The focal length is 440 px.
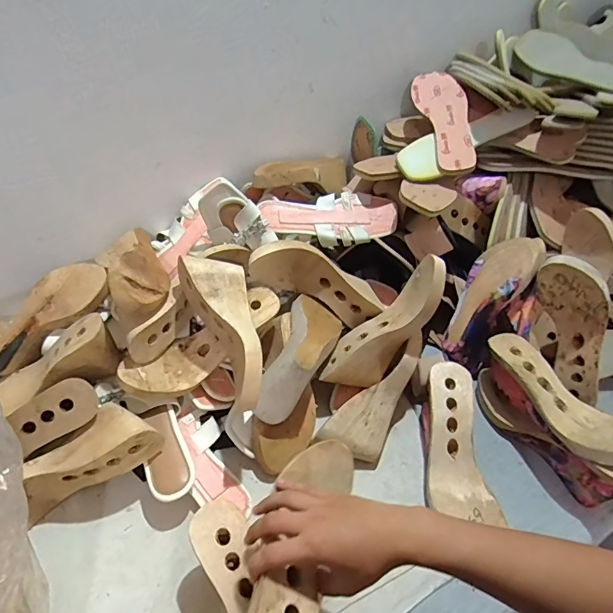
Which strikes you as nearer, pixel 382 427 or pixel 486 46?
pixel 382 427

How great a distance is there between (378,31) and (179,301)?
543mm

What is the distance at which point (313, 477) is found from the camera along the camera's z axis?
461 mm

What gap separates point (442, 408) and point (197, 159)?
1.720 ft

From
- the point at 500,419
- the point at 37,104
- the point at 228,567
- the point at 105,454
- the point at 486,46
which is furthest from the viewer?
the point at 486,46

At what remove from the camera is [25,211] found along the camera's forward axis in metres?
0.635

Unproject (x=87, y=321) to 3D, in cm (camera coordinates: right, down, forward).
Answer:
(-28.9, 2.0, 58.5)

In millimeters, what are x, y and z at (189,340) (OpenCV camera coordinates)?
(-165, 48, 628)

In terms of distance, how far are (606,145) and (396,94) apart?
36.6 centimetres

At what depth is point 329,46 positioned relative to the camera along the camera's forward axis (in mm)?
703

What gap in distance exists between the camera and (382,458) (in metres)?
0.603

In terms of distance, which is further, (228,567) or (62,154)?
(62,154)

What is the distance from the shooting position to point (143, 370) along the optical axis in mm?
590

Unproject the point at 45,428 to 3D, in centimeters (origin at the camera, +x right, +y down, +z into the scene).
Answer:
(-31.7, 14.8, 53.8)

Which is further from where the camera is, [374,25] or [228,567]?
[374,25]

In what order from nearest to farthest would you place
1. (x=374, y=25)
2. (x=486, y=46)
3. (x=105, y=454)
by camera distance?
1. (x=105, y=454)
2. (x=374, y=25)
3. (x=486, y=46)

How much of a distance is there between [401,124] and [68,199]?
59.2 cm

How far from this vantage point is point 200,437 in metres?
0.601

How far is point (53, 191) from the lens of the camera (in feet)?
2.107

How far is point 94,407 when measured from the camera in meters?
0.544

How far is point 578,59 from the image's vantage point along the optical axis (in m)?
0.769

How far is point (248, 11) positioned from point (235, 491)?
65.1 cm

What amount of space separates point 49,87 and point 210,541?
1.901 feet
